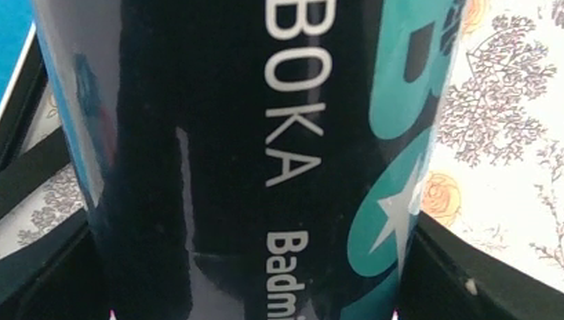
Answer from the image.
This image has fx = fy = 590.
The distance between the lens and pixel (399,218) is 0.092 metres.
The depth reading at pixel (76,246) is 0.108 metres.
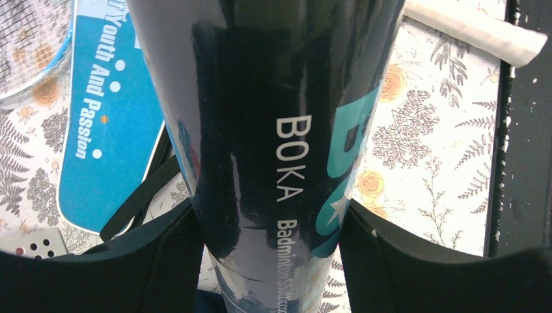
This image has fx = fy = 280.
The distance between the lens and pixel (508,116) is 0.272 metres.
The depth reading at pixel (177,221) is 0.098 metres.
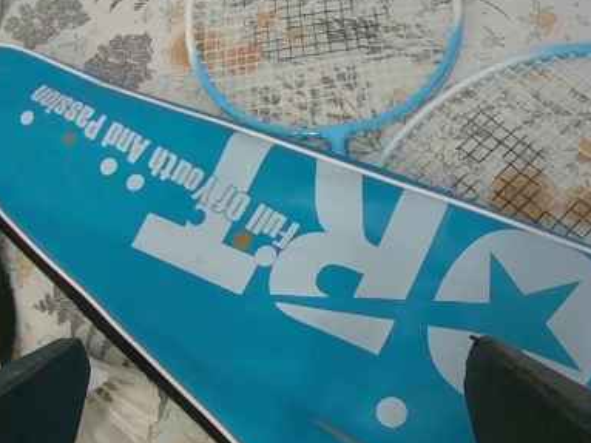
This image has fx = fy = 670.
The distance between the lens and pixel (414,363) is 0.360 metres.
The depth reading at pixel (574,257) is 0.369 metres.
